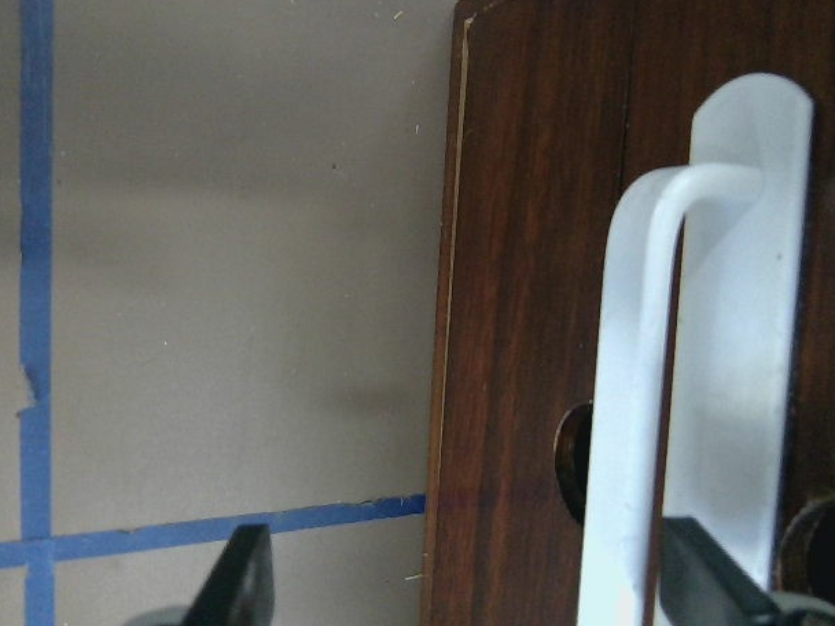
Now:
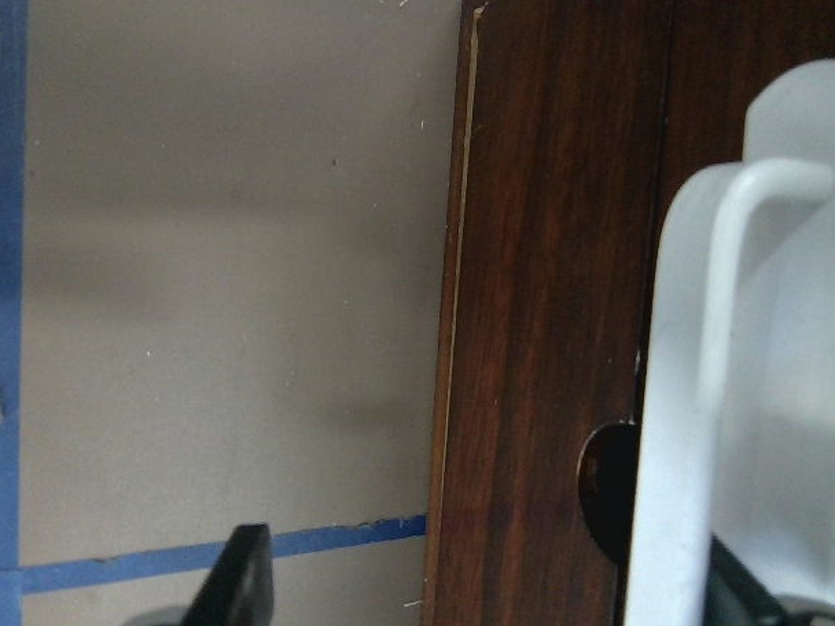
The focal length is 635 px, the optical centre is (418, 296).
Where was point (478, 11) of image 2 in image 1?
[468, 22]
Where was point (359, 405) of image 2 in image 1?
[360, 391]
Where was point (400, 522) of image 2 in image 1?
[400, 500]
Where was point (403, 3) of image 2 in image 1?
[397, 15]
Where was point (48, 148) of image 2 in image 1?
[73, 157]
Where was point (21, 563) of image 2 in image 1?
[53, 533]
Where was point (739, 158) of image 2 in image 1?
[686, 161]
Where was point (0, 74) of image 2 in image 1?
[30, 91]
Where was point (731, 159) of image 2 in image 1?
[678, 163]
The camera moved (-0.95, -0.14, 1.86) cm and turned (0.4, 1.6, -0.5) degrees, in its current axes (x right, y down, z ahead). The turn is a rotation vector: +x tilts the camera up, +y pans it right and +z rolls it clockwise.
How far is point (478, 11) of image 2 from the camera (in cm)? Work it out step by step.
Same point in image 1: (468, 22)
Lens distortion: small
Without the rotation = (468, 22) rotated by (-0.4, -1.6, 0.5) degrees = (452, 28)
Shift in x = 452 − 478 = -26 px
Pixels from centre = 452 − 418 = 34 px
Depth = (focal length × move right − pixels from centre × move ahead) / shift = (635 × (-0.95) − 34 × 1.86) / (-26) = (-603.25 − 63.24) / (-26) = -666.49 / (-26) = 25.6 cm
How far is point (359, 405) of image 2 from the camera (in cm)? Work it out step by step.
Same point in image 1: (360, 391)
Lens distortion: small
Without the rotation = (360, 391) rotated by (-0.4, -1.6, 0.5) degrees = (341, 395)
Shift in x = 341 − 359 = -18 px
Pixels from centre = 341 − 418 = -77 px
Depth = (focal length × move right − pixels from centre × move ahead) / shift = (635 × (-0.95) − (-77) × 1.86) / (-18) = (-603.25 − (-143.22)) / (-18) = -460.03 / (-18) = 25.6 cm
